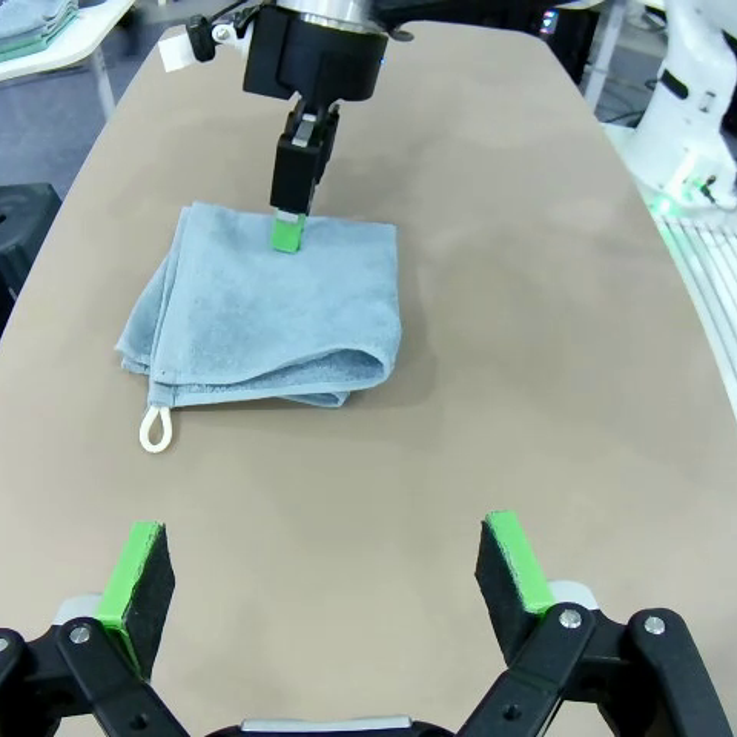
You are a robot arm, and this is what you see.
Query: With the gripper opened to 80 mm, will the pale blue-grey rectangular terry towel at 235,321 fit between the fingers? Reply YES or NO.
Result: NO.
Query: Please tell me the depth of the pale blue-grey rectangular terry towel at 235,321 as seen from the camera. (Unit: millimeters)
Result: 400 mm.
